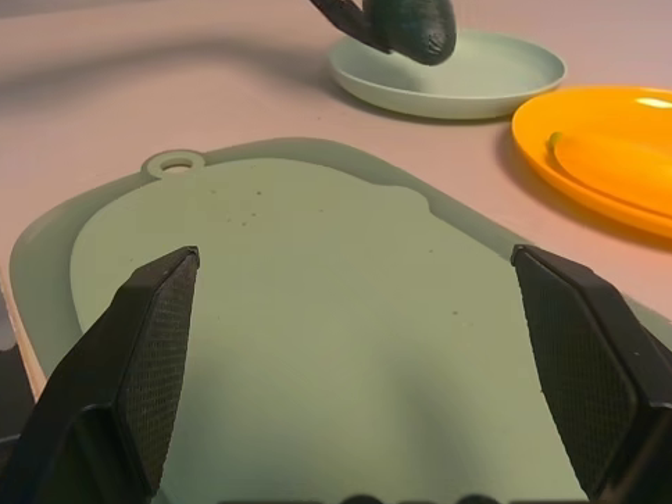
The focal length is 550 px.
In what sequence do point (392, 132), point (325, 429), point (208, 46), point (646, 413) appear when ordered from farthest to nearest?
point (208, 46)
point (392, 132)
point (325, 429)
point (646, 413)

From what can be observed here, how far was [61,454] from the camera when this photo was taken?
2.80 inches

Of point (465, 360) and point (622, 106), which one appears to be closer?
point (465, 360)

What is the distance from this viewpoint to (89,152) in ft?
1.115

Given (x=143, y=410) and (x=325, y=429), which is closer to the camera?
(x=143, y=410)

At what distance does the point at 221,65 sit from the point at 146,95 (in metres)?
0.086

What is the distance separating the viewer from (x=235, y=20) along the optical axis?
1.966 ft

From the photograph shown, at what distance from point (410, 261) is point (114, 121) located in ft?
0.802

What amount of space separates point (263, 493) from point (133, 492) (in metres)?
0.087

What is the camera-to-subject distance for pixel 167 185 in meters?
0.305

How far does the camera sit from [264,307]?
0.763 feet

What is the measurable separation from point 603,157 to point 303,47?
31.4 cm

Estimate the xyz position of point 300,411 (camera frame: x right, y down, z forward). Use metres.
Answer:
(-0.013, 0.055, 0.191)

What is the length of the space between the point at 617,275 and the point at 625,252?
2.3cm

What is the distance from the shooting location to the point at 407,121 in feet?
1.303

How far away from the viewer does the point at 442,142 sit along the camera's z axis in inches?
14.59

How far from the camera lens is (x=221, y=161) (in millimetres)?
333

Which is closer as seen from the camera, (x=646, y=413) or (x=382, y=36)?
(x=646, y=413)

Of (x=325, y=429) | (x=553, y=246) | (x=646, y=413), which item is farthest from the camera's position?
(x=553, y=246)

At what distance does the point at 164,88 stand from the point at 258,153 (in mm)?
143

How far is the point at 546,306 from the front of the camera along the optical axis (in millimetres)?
114

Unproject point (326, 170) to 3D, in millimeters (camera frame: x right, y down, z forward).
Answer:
(-6, -50, 331)

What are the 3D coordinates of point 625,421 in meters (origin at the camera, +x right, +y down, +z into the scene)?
(0.043, 0.025, 0.083)
